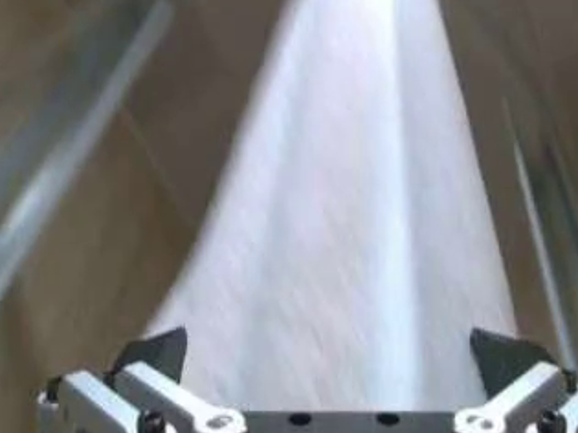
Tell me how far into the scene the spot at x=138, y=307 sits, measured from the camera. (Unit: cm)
127 centimetres
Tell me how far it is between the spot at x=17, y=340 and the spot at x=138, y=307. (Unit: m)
0.31 metres
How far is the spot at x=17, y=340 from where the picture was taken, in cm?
99 centimetres
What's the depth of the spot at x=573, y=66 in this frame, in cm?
113 centimetres
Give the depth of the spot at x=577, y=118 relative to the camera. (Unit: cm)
118 centimetres
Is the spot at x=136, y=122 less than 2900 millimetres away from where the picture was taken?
yes
